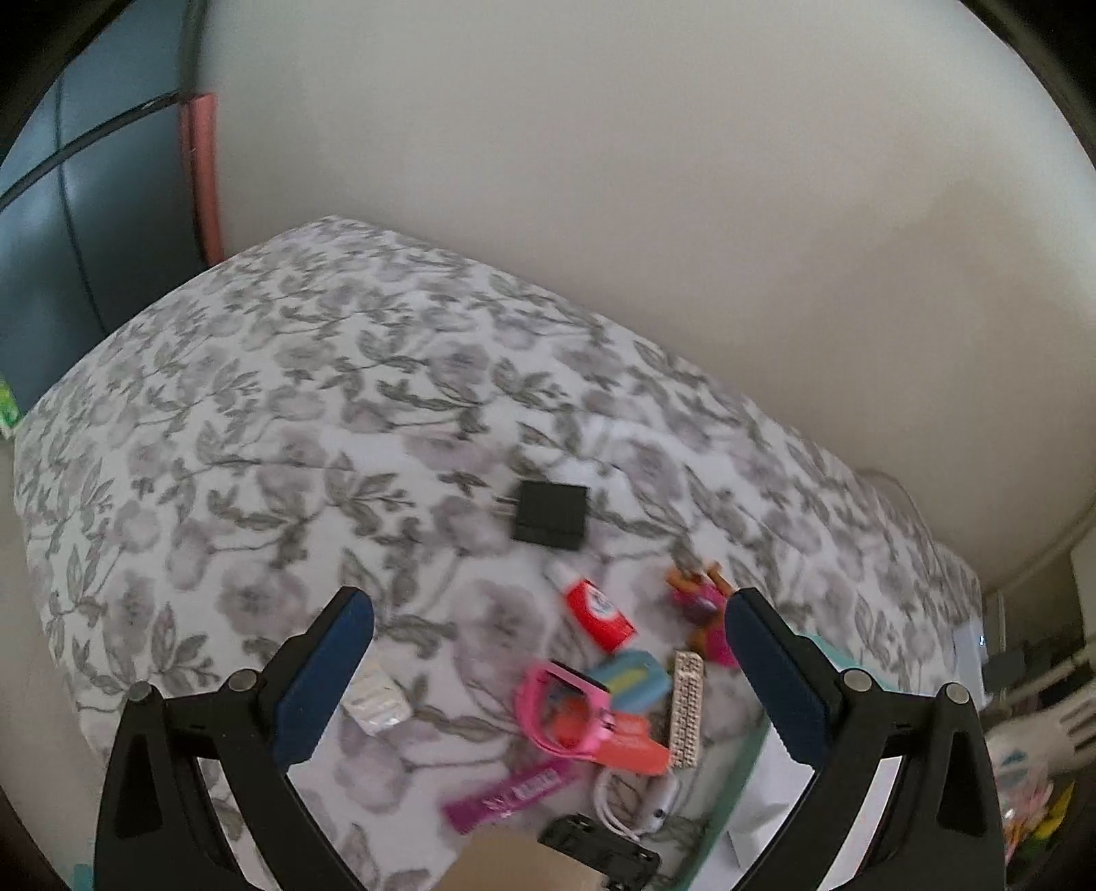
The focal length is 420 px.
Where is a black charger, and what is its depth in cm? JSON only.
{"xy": [549, 515], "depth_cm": 28.7}
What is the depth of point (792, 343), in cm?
41.7
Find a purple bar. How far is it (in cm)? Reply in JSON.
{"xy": [510, 798], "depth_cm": 18.5}
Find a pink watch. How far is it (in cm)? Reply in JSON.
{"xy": [562, 709], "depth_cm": 21.7}
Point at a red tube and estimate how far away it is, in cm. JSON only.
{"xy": [598, 613], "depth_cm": 25.7}
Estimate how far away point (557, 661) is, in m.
0.253
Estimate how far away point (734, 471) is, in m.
0.381
